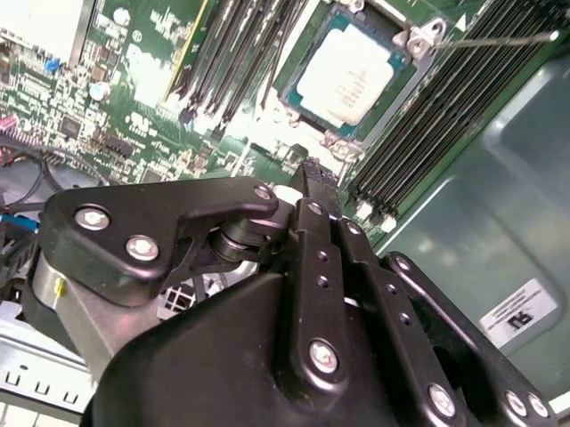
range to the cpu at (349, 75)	19 cm
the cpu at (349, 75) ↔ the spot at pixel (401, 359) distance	16 cm
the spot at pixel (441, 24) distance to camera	19 cm
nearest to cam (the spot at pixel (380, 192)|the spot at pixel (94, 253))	The spot at pixel (94, 253)
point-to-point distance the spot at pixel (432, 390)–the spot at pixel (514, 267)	12 cm
